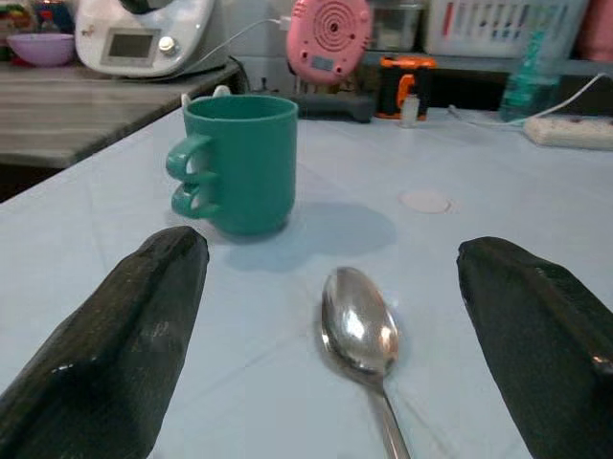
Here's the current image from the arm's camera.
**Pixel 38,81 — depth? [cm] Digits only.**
81.7

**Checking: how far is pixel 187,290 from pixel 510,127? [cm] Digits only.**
62.8

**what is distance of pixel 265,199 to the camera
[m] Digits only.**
0.273

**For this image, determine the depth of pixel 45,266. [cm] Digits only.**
26.4

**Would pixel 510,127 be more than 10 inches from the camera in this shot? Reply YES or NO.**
YES

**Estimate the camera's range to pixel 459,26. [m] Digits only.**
0.604

